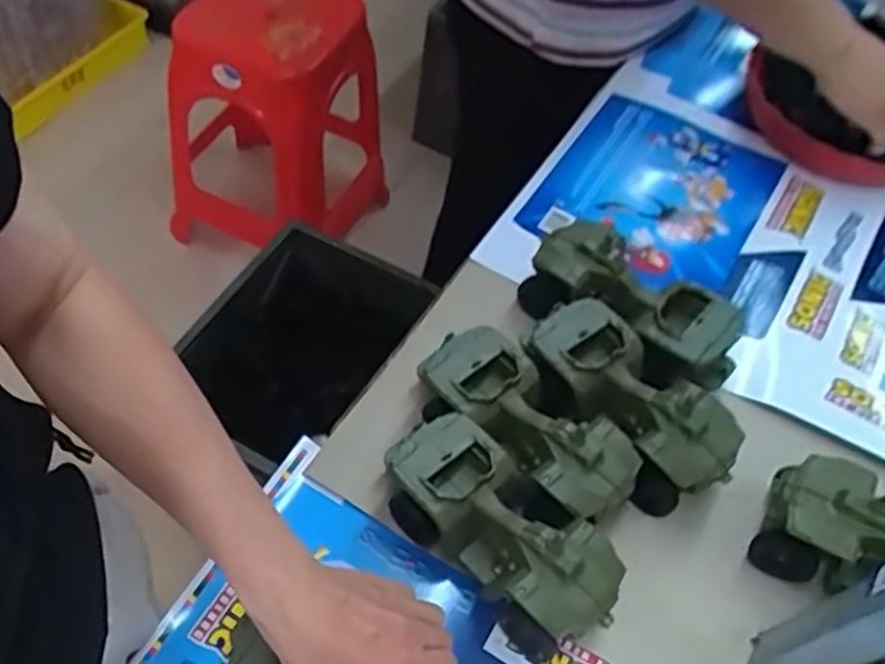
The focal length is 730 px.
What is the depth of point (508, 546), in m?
0.494
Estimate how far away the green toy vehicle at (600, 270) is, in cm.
63.8
